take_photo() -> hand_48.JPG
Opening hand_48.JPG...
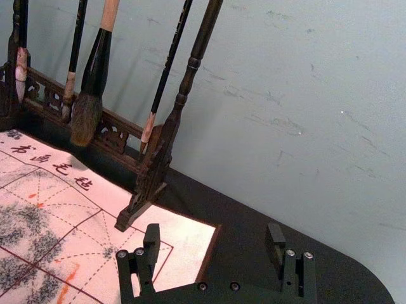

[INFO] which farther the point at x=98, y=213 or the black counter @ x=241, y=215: The black counter @ x=241, y=215.
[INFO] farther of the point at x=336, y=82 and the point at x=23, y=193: The point at x=336, y=82.
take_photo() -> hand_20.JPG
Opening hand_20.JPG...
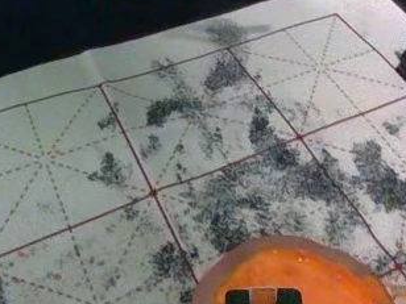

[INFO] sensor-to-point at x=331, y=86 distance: 35.4 centimetres.
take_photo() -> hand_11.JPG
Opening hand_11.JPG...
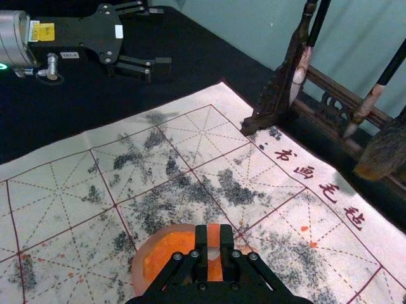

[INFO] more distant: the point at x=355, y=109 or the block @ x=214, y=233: The point at x=355, y=109.
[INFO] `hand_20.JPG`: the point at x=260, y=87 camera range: 35.5 centimetres.
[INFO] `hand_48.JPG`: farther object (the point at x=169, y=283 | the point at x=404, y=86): The point at x=404, y=86.
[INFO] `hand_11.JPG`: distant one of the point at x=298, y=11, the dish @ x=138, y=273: The point at x=298, y=11.
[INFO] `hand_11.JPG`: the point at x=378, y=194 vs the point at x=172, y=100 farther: The point at x=172, y=100.
